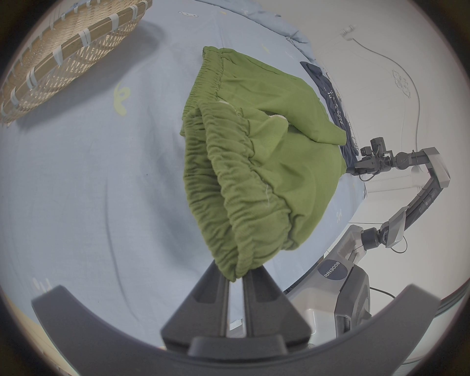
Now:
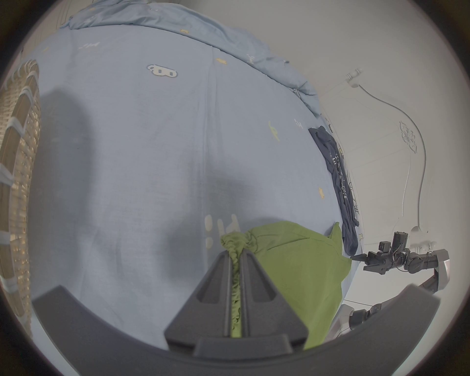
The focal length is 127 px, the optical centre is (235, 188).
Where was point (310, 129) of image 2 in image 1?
[301, 62]
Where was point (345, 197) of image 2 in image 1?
[341, 123]
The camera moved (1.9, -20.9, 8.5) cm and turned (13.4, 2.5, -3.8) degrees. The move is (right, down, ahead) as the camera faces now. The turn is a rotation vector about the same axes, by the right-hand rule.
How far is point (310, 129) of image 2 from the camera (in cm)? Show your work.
Match in image 1: (301, 62)
Lens distortion: too large to triangulate
Depth by eye ~ 42.1 cm
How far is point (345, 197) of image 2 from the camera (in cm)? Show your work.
Match in image 1: (341, 123)
Lens distortion: too large to triangulate
Depth by eye ~ 46.9 cm
